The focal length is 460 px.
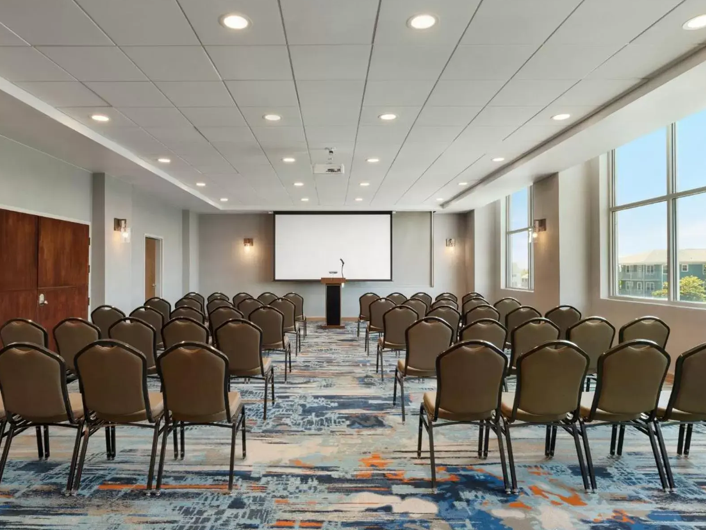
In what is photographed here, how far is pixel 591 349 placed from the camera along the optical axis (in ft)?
15.4

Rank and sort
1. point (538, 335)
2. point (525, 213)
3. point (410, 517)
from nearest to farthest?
point (410, 517)
point (538, 335)
point (525, 213)

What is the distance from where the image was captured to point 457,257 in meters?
14.2

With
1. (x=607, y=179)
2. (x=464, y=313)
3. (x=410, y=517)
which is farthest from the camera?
(x=607, y=179)

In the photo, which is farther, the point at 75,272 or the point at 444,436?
the point at 75,272

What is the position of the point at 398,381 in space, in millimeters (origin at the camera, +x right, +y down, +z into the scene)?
(556, 1435, 5680)

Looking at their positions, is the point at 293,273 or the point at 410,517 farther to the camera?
the point at 293,273

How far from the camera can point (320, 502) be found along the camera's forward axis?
2834 mm

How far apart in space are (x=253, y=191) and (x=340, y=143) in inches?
173

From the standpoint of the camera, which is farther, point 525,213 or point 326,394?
point 525,213

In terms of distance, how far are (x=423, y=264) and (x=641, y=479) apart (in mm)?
11017

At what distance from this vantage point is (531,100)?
5.08 meters

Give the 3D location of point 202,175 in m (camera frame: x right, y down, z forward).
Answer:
(-2.89, -1.72, 8.73)

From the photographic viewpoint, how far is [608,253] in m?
8.36

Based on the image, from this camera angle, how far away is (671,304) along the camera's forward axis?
22.2 ft

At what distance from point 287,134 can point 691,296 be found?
595 centimetres

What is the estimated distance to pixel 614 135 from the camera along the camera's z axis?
6074mm

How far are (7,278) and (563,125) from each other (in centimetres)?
751

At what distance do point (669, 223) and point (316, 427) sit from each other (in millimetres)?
6014

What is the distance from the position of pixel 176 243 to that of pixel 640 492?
1194cm

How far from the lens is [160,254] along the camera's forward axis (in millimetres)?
11535

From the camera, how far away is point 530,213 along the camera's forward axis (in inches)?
430

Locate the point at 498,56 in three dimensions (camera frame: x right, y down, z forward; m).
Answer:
(1.22, -1.76, 3.97)
